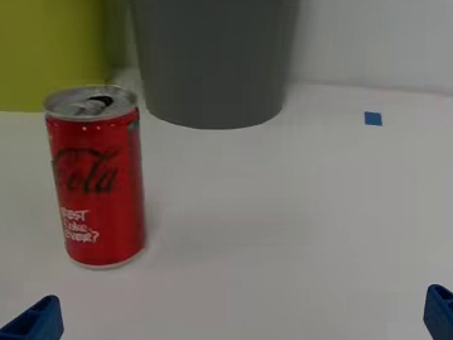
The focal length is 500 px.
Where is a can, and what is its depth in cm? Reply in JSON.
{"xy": [95, 148], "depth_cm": 26.8}
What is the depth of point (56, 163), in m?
0.279
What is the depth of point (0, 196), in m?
0.383
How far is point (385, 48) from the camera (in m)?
0.625
